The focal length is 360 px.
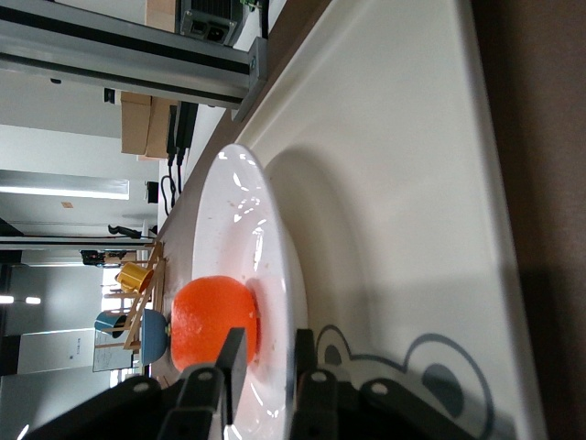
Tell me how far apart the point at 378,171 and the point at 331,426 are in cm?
9.7

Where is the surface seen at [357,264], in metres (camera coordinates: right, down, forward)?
(0.028, 0.019, 0.158)

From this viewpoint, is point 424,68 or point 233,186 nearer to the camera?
point 424,68

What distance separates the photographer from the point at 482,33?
109 mm

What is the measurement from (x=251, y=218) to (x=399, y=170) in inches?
5.60

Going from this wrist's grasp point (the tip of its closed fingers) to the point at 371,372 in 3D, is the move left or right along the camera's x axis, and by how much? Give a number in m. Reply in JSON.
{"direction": "right", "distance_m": 0.042}

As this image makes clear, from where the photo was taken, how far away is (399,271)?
134 millimetres

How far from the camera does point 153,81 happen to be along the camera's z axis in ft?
0.947

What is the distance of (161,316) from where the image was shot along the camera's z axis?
0.834 m

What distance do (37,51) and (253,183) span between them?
17.7 cm

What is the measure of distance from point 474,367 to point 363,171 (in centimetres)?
8.8

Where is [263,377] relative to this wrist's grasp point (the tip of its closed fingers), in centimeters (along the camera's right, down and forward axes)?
(-1.0, 4.0, 6.2)

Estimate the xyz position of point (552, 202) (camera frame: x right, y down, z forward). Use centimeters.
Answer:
(6.5, -0.5, 8.9)

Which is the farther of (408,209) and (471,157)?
(408,209)

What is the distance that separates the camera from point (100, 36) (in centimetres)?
25.8

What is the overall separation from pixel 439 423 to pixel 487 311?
0.033 metres

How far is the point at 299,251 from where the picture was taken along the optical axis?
0.693 ft

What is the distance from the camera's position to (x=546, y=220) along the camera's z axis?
3.54 inches

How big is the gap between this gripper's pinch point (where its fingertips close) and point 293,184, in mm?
102

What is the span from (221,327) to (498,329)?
0.534ft

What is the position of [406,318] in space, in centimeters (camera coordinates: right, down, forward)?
(4.0, 3.5, 12.9)

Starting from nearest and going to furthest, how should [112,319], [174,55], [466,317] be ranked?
[466,317]
[174,55]
[112,319]

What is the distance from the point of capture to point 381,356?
0.140 meters

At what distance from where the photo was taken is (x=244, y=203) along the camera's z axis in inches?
10.10

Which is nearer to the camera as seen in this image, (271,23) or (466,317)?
(466,317)

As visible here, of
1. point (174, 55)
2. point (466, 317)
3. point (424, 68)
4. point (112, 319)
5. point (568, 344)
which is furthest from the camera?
point (112, 319)

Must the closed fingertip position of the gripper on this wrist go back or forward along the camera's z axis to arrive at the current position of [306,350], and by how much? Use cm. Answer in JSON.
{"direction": "back", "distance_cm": 2.6}
